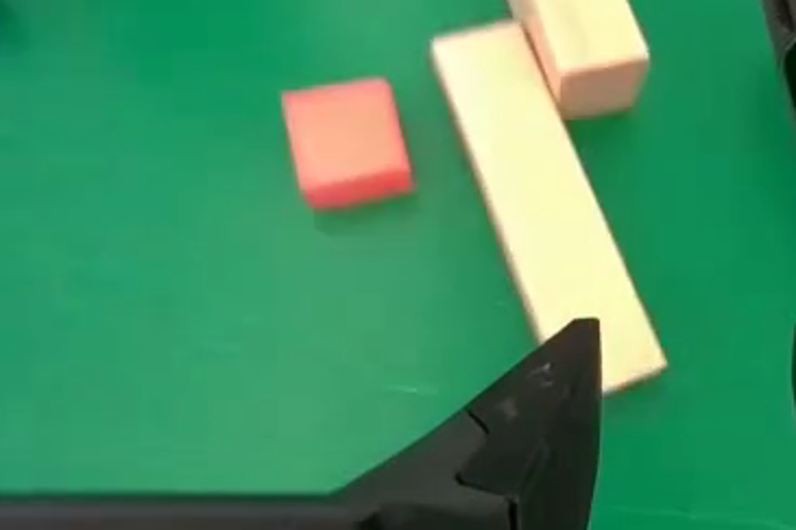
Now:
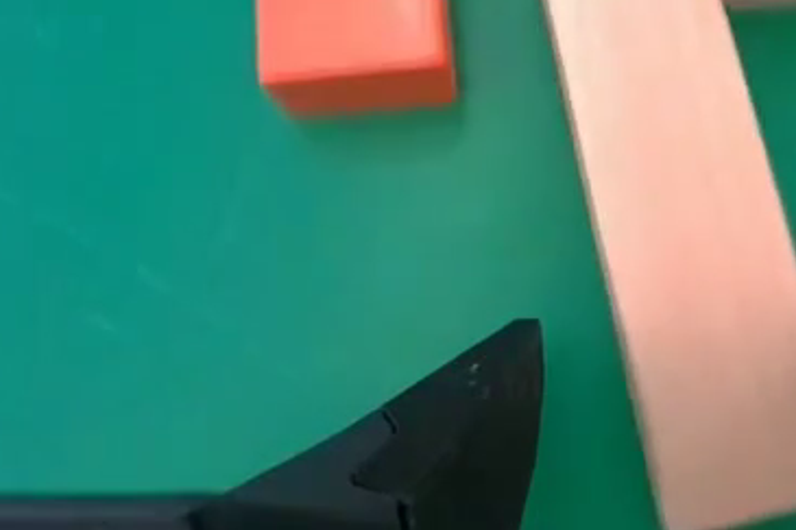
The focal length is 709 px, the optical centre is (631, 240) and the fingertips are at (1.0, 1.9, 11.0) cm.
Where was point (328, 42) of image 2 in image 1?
[339, 163]
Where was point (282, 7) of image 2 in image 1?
[309, 146]
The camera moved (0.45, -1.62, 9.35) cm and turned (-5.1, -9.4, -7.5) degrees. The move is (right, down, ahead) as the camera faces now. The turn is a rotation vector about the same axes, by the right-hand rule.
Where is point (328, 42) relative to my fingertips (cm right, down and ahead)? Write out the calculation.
Same point in image 1: (339, 163)
Lens distortion: small
With the camera's turn undone = (339, 163) rotated by (5.1, 9.4, 7.5) degrees = (480, 75)
Shift in x = 480 - 328 = 152 px
Pixels from centre = 480 - 631 = -151 px
Depth = (focal length * move right - pixels from centre * move ahead) / shift = (709 * 0.45 - (-151) * 9.35) / 152 = (319.05 - (-1411.85)) / 152 = 1730.9 / 152 = 11.4 cm
Right of the camera = (x - centre x) * depth / focal length = (328 - 631) * 11.4 / 709 = -4.9 cm
Down from the camera = (y - centre y) * depth / focal length = (42 - 240) * 11.4 / 709 = -3.2 cm
Offset = (right, down, depth) - fingertips = (-4.9, -3.2, 11.4) - (1.0, 1.9, 11.0) = (-5.9, -5.1, 0.4) cm
Between the fingers? no
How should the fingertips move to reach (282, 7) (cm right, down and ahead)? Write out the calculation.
Same point in image 1: (309, 146)
Lens distortion: small
With the camera's turn undone = (309, 146) rotated by (5.1, 9.4, 7.5) degrees = (454, 56)
Shift in x = 454 - 282 = 172 px
Pixels from centre = 454 - 631 = -177 px
Depth = (focal length * move right - pixels from centre * move ahead) / shift = (709 * 0.45 - (-177) * 9.35) / 172 = (319.05 - (-1654.95)) / 172 = 1974 / 172 = 11.5 cm
Right of the camera = (x - centre x) * depth / focal length = (282 - 631) * 11.5 / 709 = -5.7 cm
Down from the camera = (y - centre y) * depth / focal length = (7 - 240) * 11.5 / 709 = -3.8 cm
Offset = (right, down, depth) - fingertips = (-5.7, -3.8, 11.5) - (1.0, 1.9, 11.0) = (-6.7, -5.7, 0.5) cm
Between the fingers? no
